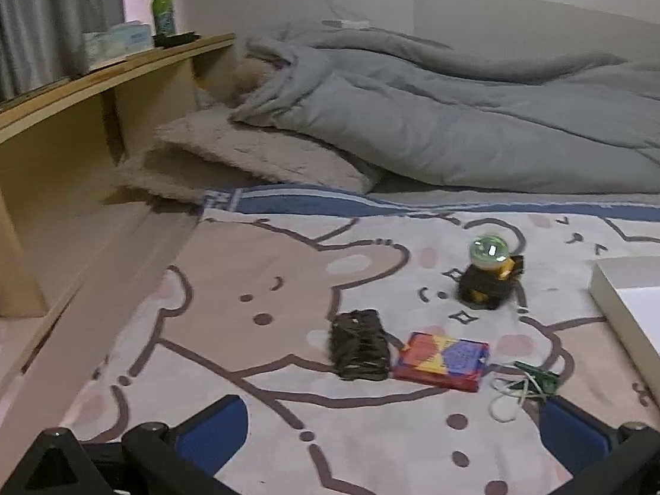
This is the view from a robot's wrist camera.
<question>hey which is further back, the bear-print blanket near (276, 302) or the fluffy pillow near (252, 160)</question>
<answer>fluffy pillow</answer>
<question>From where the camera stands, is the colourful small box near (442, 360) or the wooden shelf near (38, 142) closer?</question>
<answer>colourful small box</answer>
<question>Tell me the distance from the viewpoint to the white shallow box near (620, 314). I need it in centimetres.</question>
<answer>48.4</answer>
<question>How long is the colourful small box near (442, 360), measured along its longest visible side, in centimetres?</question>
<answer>9.5</answer>
